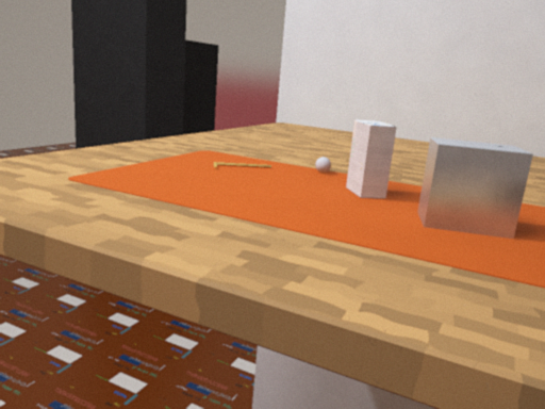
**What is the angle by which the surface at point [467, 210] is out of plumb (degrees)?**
0°

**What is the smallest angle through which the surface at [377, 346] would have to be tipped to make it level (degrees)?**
90°

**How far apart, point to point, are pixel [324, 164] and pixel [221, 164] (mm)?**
122 mm

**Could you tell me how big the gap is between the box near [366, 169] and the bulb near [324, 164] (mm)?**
65 mm

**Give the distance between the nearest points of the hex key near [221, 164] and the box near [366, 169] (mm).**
109 mm

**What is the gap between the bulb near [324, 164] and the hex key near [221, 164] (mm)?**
53 mm

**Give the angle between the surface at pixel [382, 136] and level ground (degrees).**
90°

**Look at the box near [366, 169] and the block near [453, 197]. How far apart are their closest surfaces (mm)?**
46 mm

